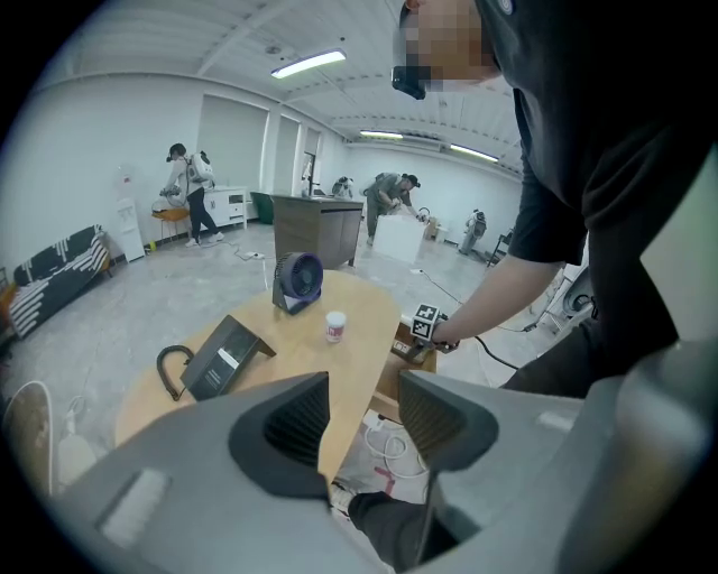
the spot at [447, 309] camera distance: 5.2 ft
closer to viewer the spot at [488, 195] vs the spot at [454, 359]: the spot at [454, 359]
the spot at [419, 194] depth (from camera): 15.3 ft
